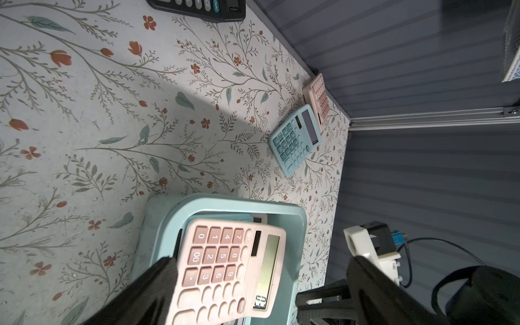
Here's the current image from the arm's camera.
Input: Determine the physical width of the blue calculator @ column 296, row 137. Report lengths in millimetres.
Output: 153 mm.
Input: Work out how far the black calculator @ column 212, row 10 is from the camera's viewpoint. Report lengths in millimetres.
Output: 280 mm.
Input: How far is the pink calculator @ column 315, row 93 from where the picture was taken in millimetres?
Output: 494 mm.
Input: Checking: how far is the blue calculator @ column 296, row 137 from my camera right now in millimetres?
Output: 459 mm.
